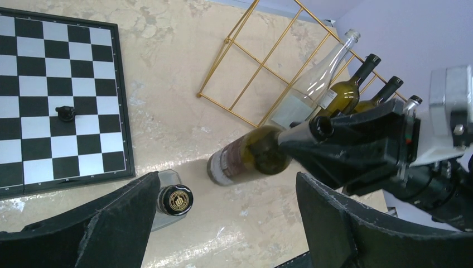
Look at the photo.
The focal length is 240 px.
The side of the gripper that the wine bottle near <250, 158> is on is the right.
Counting only the direction the gripper points, the wine bottle near <250, 158> is ahead of the jaw tips by eleven centimetres.
